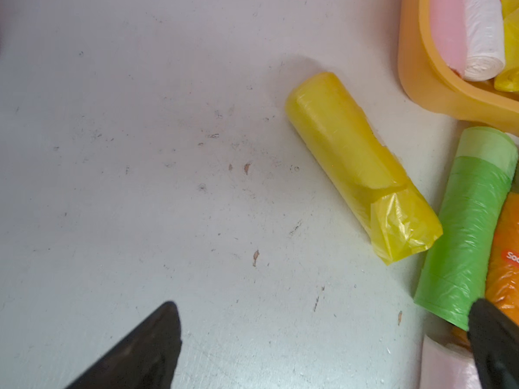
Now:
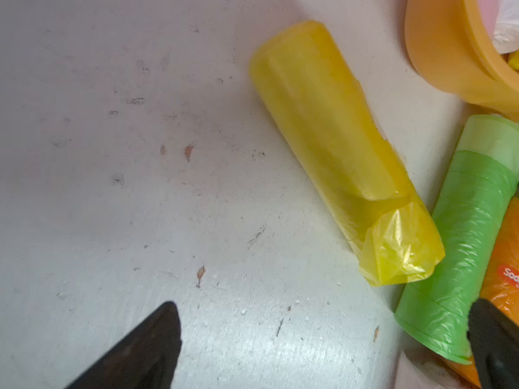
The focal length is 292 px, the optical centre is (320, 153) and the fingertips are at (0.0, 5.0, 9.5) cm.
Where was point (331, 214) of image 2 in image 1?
[351, 210]
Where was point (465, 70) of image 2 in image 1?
[443, 93]
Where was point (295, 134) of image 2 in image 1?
[318, 147]
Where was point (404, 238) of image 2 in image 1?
[404, 217]
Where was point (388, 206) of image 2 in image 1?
[388, 191]
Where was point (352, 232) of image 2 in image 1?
[364, 217]
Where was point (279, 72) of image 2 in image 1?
[304, 105]
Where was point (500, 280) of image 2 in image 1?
[504, 262]
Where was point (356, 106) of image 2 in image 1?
[358, 123]
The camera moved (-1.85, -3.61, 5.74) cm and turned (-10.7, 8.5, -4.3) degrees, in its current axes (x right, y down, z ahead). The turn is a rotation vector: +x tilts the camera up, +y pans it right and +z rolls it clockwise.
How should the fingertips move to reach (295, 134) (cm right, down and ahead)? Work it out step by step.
Same point in image 1: (318, 147)
Lens distortion: small
With the camera's turn undone = (318, 147) rotated by (10.7, -8.5, 4.3) degrees = (276, 89)
Parallax in y = 89 − 134 = -45 px
Pixels from centre = 89 − 153 = -64 px
Depth = (focal length × move down − pixels from centre × move ahead) ÷ parallax = (292 × (-3.61) − (-64) × 5.74) ÷ (-45) = (-1054.12 − (-367.36)) ÷ (-45) = -686.76 ÷ (-45) = 15.3 cm
Right of the camera = (x − centre x) × depth ÷ focal length = (295 − 320) × 15.3 ÷ 292 = -1.3 cm
Down from the camera = (y − centre y) × depth ÷ focal length = (134 − 153) × 15.3 ÷ 292 = -1.0 cm
From the fingertips = (right, down, depth) − fingertips = (-1.3, -1.0, 15.3) − (0.0, 5.0, 9.5) = (-1.3, -6.0, 5.8) cm
Would the fingertips close on that exact spot? no
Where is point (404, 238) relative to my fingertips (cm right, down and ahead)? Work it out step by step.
Same point in image 1: (404, 217)
Lens distortion: small
With the camera's turn undone = (404, 217) rotated by (10.7, -8.5, 4.3) degrees = (354, 165)
Parallax in y = 165 − 238 = -73 px
Pixels from centre = 165 − 153 = 12 px
Depth = (focal length × move down − pixels from centre × move ahead) ÷ parallax = (292 × (-3.61) − 12 × 5.74) ÷ (-73) = (-1054.12 − 68.88) ÷ (-73) = -1123 ÷ (-73) = 15.4 cm
Right of the camera ≈ 4.4 cm
Down from the camera ≈ 4.1 cm
From the fingertips = (right, down, depth) − fingertips = (4.4, 4.1, 15.4) − (0.0, 5.0, 9.5) = (4.4, -0.9, 5.9) cm
Would the fingertips close on that exact spot? no
